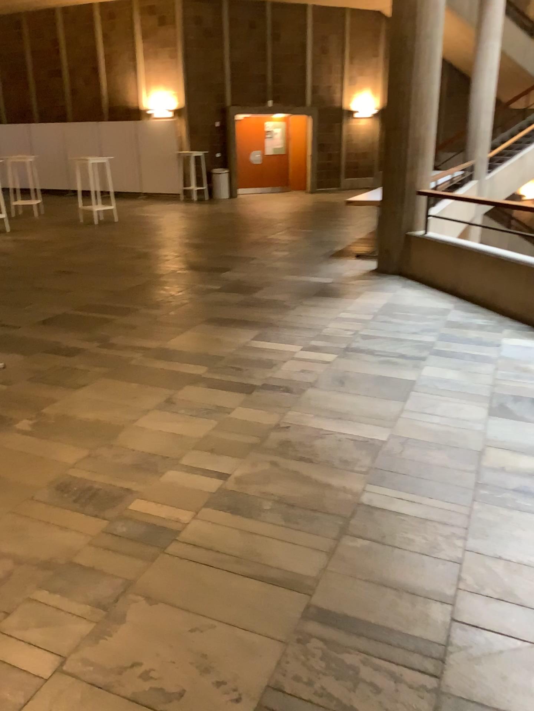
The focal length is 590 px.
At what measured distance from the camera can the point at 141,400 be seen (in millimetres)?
3555

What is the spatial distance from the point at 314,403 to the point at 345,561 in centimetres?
137

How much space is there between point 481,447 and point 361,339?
5.57 feet

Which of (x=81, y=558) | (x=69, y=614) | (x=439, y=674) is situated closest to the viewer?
(x=439, y=674)

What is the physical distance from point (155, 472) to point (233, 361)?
146cm

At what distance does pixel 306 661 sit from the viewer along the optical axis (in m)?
1.76

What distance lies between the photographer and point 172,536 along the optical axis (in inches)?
92.0

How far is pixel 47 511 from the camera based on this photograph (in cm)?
250

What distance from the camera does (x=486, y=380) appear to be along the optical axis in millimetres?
3768

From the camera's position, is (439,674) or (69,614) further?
(69,614)

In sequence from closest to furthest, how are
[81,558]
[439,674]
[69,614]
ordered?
[439,674], [69,614], [81,558]

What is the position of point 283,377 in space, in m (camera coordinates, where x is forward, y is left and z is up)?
(3.83, -0.10, -0.16)

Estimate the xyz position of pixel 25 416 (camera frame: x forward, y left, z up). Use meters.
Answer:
(3.39, 1.40, -0.36)

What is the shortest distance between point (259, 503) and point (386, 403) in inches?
48.2

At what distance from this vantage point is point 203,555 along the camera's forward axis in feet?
7.29

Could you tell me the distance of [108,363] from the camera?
13.6 ft

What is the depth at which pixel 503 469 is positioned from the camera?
2.78 meters

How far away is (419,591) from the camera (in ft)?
6.68

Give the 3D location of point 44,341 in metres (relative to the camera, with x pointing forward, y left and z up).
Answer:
(4.66, 1.77, 0.09)

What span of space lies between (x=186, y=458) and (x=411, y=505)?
3.60 feet

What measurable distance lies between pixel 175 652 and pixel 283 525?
72 centimetres
